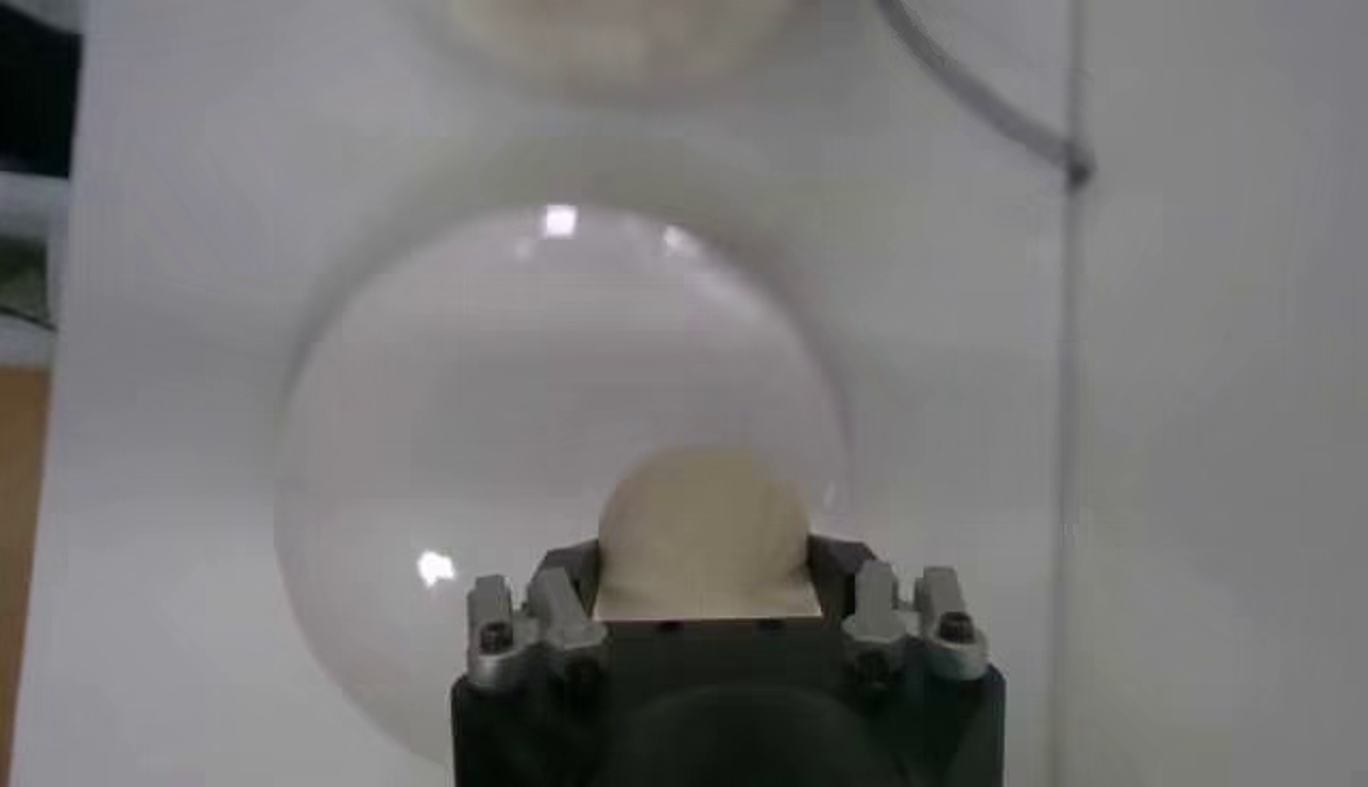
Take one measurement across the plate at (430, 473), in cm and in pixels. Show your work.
Actual span ≈ 31.5 cm
Opposite edges: (291, 595), (764, 287)
Span in the image = sqrt((764 - 291)^2 + (595 - 287)^2) = 564 px
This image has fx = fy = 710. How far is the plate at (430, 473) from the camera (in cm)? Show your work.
Depth = focal length * actual span / span in the image = 710 * 31.5 / 564 = 39.7 cm
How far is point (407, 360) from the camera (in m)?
0.39
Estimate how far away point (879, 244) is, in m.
0.45
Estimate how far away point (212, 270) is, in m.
0.39
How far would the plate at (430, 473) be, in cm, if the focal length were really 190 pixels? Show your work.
Depth = focal length * actual span / span in the image = 190 * 31.5 / 564 = 10.6 cm
